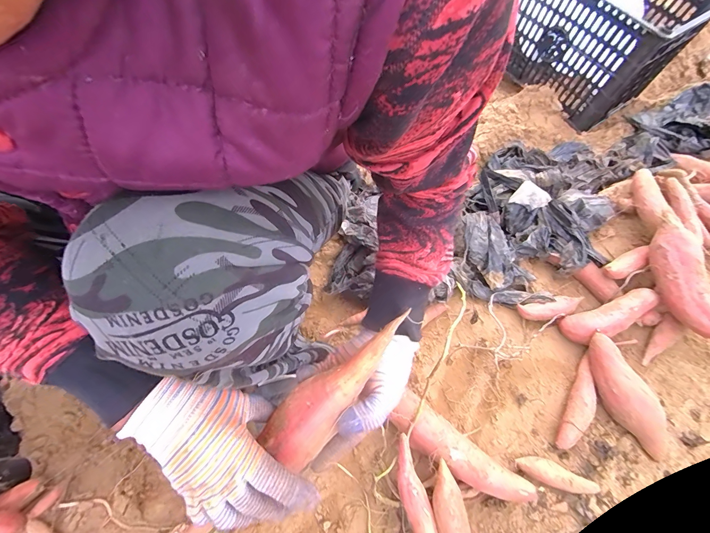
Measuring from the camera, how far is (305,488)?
270mm

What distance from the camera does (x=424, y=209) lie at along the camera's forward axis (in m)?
0.33

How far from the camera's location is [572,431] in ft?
1.68

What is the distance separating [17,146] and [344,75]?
0.13 meters

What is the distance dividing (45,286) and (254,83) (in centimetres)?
27.2

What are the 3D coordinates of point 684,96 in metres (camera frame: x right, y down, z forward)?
(1.061, -0.546, 1.063)

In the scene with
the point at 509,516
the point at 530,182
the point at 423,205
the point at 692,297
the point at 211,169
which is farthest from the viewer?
the point at 530,182

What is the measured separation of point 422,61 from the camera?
12.5 centimetres

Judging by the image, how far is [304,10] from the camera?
3.79 inches

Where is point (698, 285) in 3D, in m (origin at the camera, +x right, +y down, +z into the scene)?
(0.598, 0.034, 0.575)

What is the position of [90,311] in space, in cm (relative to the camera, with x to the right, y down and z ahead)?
(-12.5, 2.1, 15.6)

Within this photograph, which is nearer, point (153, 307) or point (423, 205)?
point (153, 307)

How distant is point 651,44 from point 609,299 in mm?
675

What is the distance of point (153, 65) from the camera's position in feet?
0.38

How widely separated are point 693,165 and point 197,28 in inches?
45.10

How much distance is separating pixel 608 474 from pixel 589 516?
0.266 feet

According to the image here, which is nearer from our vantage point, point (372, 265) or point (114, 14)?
point (114, 14)

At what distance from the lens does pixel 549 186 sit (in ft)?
2.45

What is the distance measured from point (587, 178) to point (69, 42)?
1.05m

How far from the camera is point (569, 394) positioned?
0.55 m

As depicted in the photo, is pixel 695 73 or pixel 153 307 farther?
pixel 695 73

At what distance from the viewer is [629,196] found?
2.509ft

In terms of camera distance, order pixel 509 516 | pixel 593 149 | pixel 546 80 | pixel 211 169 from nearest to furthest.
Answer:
pixel 211 169 → pixel 509 516 → pixel 593 149 → pixel 546 80
